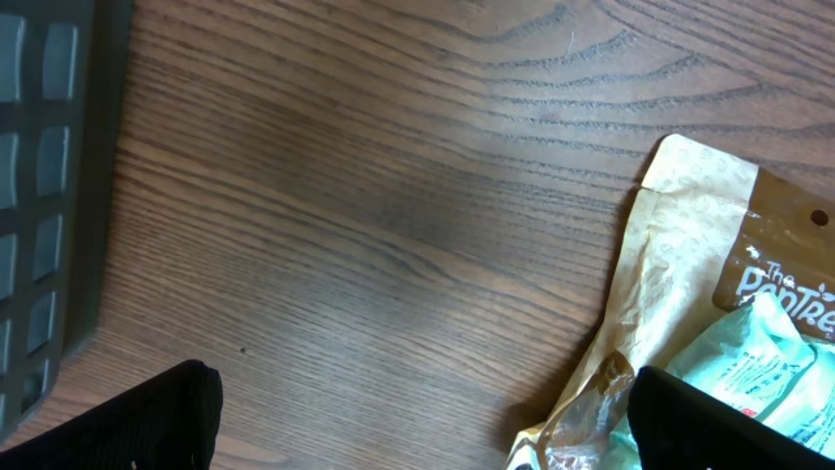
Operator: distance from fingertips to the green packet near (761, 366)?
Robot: 15.1 cm
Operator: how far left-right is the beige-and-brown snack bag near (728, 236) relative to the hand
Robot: 13.9 cm right
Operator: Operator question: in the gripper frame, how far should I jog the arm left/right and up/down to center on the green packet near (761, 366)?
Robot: 13.3 cm right, 4.5 cm down
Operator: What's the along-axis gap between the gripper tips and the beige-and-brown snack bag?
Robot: 9.8 cm
